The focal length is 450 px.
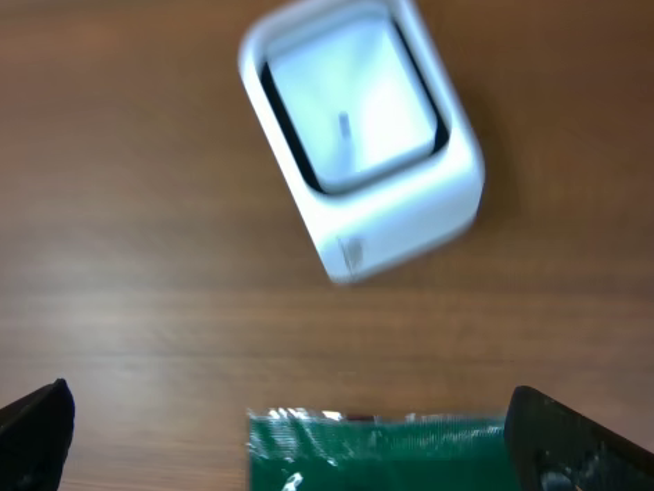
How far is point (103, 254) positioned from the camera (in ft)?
0.931

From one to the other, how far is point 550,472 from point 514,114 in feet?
0.798

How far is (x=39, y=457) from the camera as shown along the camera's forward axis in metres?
0.079

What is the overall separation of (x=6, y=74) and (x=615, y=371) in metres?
0.461

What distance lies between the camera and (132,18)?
33.8 cm

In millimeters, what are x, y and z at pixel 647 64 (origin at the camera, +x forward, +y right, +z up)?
(282, 191, 108)

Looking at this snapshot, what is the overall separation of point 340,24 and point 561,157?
0.154 meters

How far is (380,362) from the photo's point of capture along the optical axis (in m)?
0.249

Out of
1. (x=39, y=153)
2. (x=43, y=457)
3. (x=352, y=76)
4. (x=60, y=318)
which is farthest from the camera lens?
(x=39, y=153)

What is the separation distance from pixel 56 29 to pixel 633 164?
16.56 inches

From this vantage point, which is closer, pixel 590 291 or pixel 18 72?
pixel 590 291

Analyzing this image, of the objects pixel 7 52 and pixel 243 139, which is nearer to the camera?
pixel 243 139

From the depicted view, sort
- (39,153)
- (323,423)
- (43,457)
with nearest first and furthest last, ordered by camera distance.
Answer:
(43,457) < (323,423) < (39,153)

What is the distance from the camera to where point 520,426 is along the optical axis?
94 mm

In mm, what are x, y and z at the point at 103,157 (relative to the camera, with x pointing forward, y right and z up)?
(305, -159, 62)

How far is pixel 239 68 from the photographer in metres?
0.314

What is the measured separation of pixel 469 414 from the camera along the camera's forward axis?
0.781 feet

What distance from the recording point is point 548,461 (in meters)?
0.084

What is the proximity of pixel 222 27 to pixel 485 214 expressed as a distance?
0.752 ft

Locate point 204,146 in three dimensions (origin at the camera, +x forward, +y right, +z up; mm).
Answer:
(299, -84, 67)

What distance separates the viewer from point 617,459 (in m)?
0.068

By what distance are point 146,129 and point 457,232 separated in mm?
220
